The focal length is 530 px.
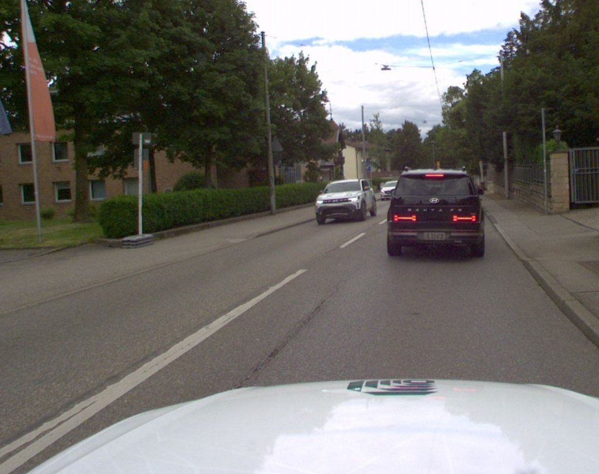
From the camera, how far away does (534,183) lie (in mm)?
20870

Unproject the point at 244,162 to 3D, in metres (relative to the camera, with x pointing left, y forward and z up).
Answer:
(3.58, 37.68, 5.18)

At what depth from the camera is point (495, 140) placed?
96.9ft

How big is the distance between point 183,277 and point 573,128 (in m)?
15.3

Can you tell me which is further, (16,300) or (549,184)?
(549,184)

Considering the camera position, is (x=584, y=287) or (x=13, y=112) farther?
(x=13, y=112)

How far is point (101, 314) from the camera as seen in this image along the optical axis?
7360 millimetres

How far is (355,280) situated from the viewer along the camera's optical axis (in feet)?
26.9

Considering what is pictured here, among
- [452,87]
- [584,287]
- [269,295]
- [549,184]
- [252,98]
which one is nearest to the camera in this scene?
[584,287]

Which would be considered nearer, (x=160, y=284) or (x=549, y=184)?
(x=160, y=284)

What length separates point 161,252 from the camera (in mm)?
14531

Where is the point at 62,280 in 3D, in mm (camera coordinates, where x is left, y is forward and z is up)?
(4336, 11055, -726)

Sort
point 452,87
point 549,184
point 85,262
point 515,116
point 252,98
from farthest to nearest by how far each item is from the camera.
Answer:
point 452,87, point 252,98, point 515,116, point 549,184, point 85,262

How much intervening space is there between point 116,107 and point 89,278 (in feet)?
64.8

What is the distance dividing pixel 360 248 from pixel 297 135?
26.9m

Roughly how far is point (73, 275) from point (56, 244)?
505cm

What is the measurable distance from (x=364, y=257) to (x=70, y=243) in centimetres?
932

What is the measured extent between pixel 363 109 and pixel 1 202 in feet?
103

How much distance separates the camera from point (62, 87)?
81.8ft

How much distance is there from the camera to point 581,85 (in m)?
17.2

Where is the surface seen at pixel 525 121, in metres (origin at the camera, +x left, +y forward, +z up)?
(-8.41, 18.45, 4.17)

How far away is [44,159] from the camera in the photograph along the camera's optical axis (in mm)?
42927

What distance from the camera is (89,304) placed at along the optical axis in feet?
26.7
